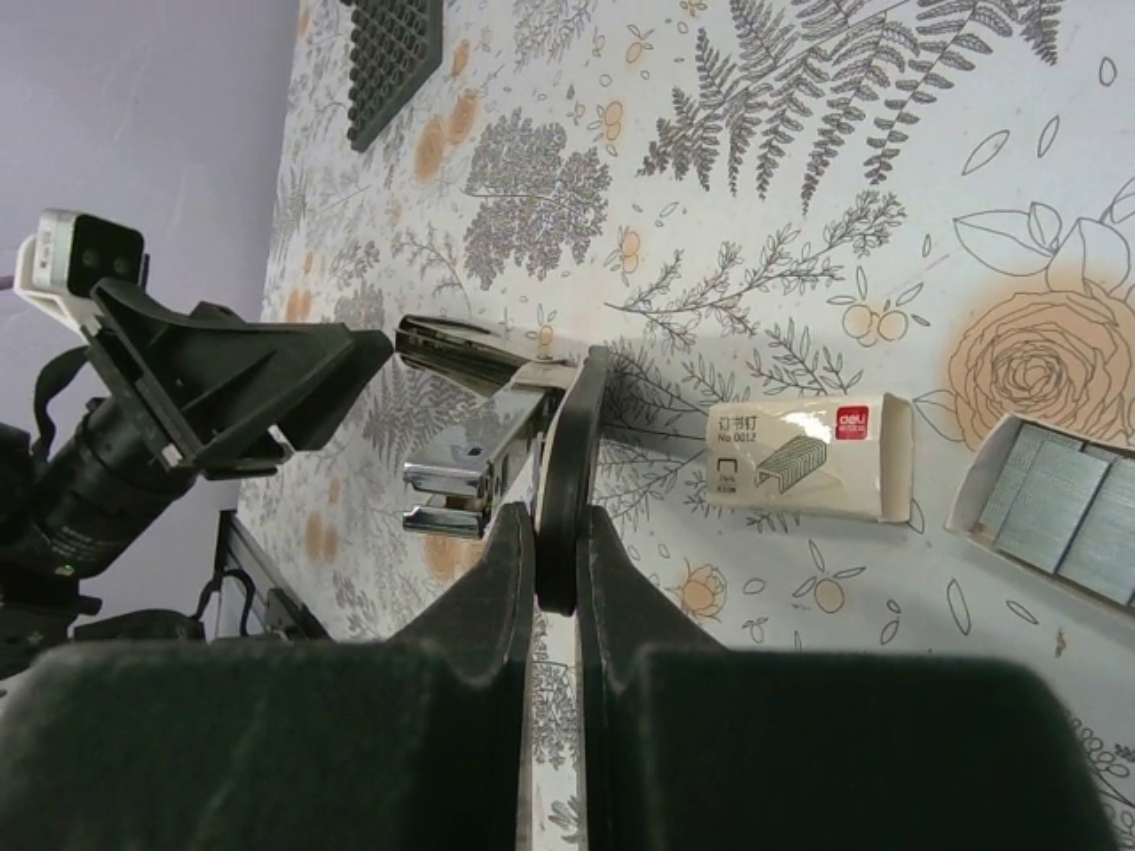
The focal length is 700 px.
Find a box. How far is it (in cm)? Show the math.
Location: (829, 452)
Endpoints: (708, 458), (912, 458)
Size in pixels = 912 − 708 = 204 px
Physical size ≈ 5.5 cm
Distance from the camera = focal length × physical size ÷ size in pixels = 700 × 5.5 ÷ 204 = 18.9 cm
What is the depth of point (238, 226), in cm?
73.6
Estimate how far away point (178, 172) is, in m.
0.70
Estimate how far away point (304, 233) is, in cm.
62.6
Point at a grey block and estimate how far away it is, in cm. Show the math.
Location: (1061, 483)
Endpoints: (1023, 559), (1077, 451)
Size in pixels = √((1077 − 1023)² + (559 − 451)²) = 121 px
Physical size ≈ 2.5 cm
Distance from the camera = focal length × physical size ÷ size in pixels = 700 × 2.5 ÷ 121 = 14.5 cm
